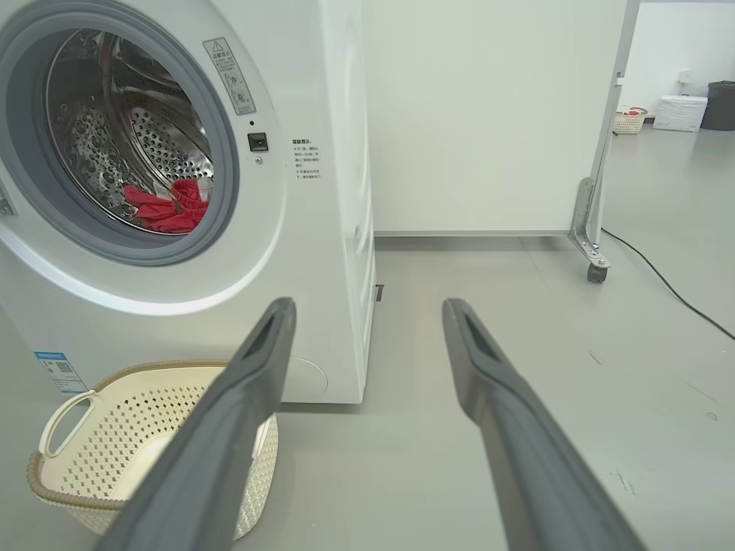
The distance from the black bin at [730, 102] to point [628, 297] is 2.361 m.
The distance from point [414, 127] to the white panel at [477, 115] is 0.155 m.
The distance from point [552, 313] to point [1, 201] is 1.051 m.
The distance from point [434, 24] to point [618, 278] is 0.789 m.
The camera sees the black bin at [730, 102] at a depth of 2.332 m.
From the viewpoint of this photo, the white panel at [477, 115] is 0.964 m away.
The range from the camera to point [434, 24] is 0.871 m.
